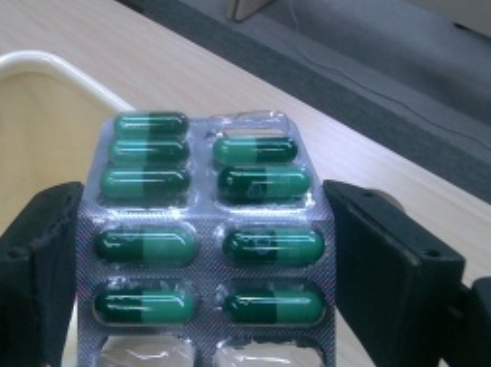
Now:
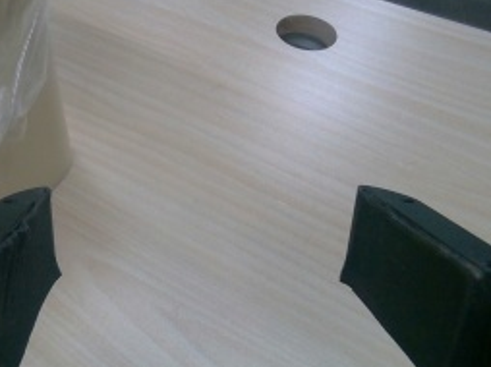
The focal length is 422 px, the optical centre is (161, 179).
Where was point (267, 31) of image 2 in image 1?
hidden
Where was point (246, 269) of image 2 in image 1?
out of view
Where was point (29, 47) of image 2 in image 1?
hidden
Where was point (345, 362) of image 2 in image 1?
out of view
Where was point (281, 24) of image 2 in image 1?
hidden
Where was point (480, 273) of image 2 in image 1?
on the gripper
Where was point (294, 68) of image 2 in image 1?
hidden
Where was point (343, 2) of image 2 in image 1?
[412, 180]
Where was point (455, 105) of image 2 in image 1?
out of view
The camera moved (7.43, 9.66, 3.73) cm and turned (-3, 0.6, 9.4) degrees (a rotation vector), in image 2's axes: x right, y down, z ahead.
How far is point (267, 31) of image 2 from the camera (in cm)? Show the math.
Same point in image 1: hidden, so can't triangulate
Depth ≈ 34.5 cm
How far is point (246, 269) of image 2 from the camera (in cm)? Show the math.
Same point in image 1: out of view, so can't triangulate
Depth ≈ 22.5 cm
